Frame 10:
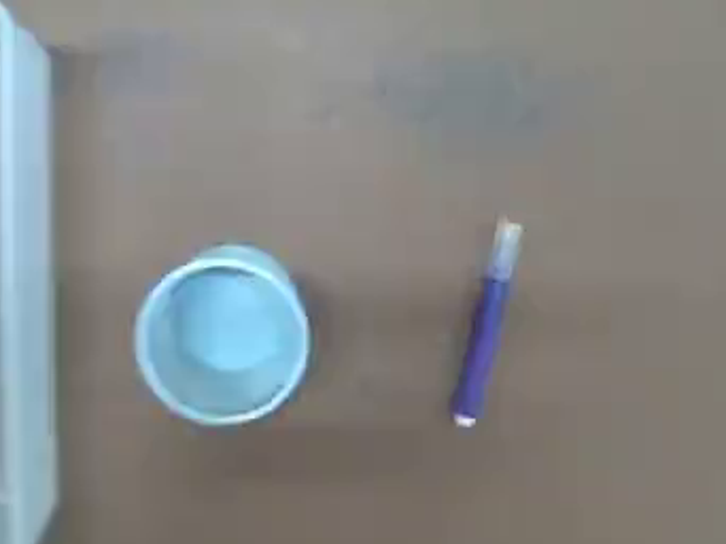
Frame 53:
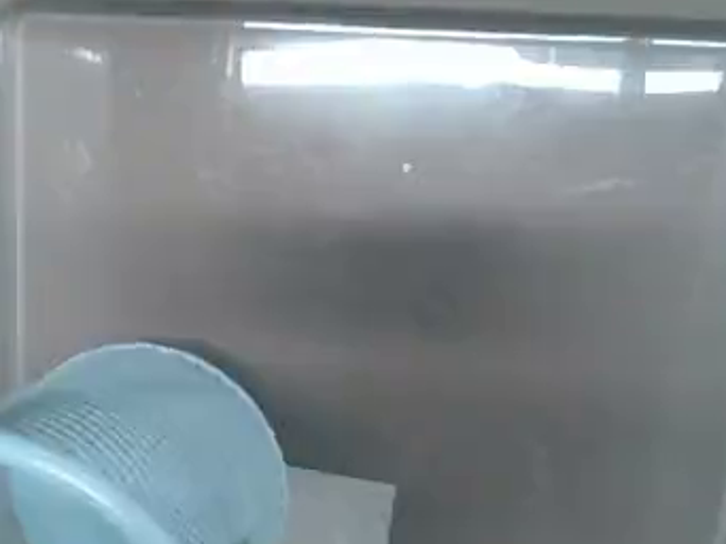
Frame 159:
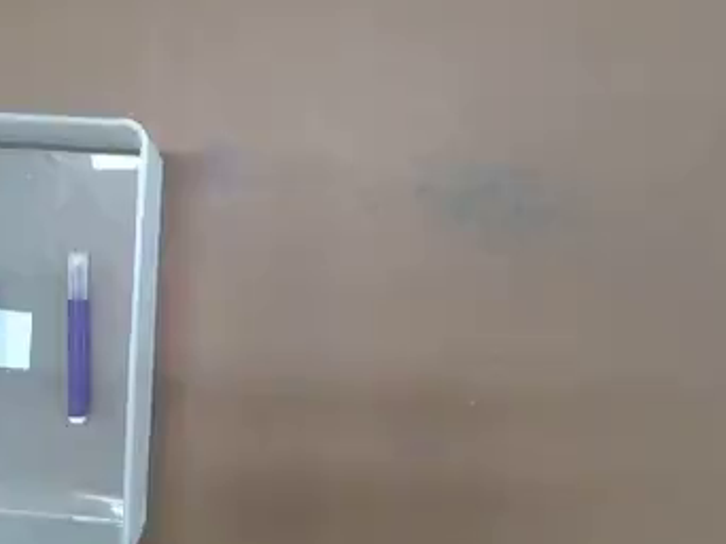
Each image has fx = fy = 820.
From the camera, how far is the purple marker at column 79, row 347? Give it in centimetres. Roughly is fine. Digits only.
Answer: 62
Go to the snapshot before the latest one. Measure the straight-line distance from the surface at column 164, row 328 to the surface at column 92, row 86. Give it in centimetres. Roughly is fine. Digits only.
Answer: 7
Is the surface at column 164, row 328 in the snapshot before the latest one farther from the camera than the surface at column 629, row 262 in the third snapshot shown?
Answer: No
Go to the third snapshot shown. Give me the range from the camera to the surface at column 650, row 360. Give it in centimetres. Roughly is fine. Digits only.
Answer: 65
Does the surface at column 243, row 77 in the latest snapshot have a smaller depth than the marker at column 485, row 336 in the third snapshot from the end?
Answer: No
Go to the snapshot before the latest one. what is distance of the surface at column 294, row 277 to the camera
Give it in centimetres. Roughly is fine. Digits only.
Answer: 23
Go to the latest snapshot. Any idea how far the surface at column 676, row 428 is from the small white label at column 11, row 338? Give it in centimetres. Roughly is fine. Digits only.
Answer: 53
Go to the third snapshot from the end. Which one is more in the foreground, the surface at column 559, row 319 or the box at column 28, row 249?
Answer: box at column 28, row 249
